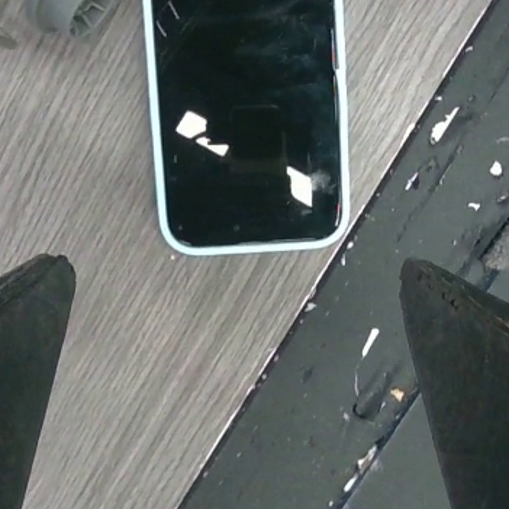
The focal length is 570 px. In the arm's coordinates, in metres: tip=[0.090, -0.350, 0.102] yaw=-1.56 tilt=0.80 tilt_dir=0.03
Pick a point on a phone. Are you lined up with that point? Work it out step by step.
Phone: at (244, 57)
Going straight down, the gripper lands at: (241, 235)
Offset right in the picture ≈ 0.002 m
Offset up in the picture ≈ 0.069 m
Picture right, in the arm's axes = (cos(yaw), sin(yaw)) = (cos(-1.56), sin(-1.56)) = (0.011, -1.000)
Picture up, in the arm's axes = (-sin(yaw), cos(yaw)) = (1.000, 0.011)
Move = offset right × picture right + offset up × picture up = 0.002 × (0.011, -1.000) + 0.069 × (1.000, 0.011) = (0.069, -0.001) m
Target = tip + move = (0.090, -0.350) + (0.069, -0.001) = (0.159, -0.351) m
Distance to move = √(0.069² + (-0.001)²) = 0.069 m
Lined up (within 0.02 m)? 0.069 ≥ 0.02, so no
